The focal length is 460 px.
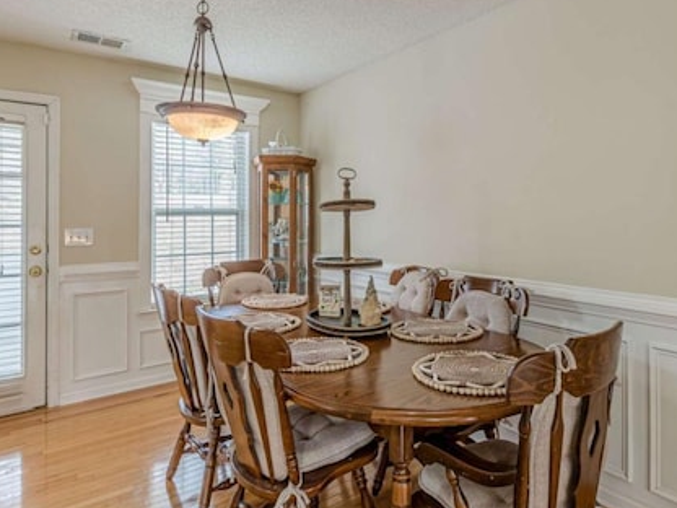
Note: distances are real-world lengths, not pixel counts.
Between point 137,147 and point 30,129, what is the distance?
66cm

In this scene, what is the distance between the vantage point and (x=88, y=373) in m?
3.65

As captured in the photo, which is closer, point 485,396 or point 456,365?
point 485,396

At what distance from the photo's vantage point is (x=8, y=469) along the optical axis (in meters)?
2.71

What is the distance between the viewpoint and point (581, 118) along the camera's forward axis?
2.05 m

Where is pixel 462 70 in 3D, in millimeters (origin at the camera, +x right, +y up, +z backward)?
(765, 1118, -2663)

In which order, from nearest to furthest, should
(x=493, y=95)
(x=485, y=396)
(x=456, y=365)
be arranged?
(x=485, y=396)
(x=456, y=365)
(x=493, y=95)

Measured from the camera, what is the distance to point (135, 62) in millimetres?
3624

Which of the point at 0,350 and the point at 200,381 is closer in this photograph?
the point at 200,381

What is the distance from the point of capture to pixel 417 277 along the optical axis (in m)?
2.49

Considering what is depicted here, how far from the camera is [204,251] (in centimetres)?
404

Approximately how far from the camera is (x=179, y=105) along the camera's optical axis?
88.1 inches

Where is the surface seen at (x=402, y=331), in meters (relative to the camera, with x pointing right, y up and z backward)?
(0.29, -0.33, -2.00)

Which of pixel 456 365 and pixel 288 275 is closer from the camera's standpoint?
pixel 456 365

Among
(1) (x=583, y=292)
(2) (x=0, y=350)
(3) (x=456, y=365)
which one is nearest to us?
(3) (x=456, y=365)

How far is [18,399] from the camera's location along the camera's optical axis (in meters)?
3.49

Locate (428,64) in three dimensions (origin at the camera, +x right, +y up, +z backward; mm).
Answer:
(605, 1256, -2908)

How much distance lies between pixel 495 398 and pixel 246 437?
0.80 m

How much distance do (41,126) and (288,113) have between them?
6.27ft

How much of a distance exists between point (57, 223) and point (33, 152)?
1.69ft

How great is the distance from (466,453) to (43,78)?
361 centimetres

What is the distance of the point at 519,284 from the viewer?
92.9 inches

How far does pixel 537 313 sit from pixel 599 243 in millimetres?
478
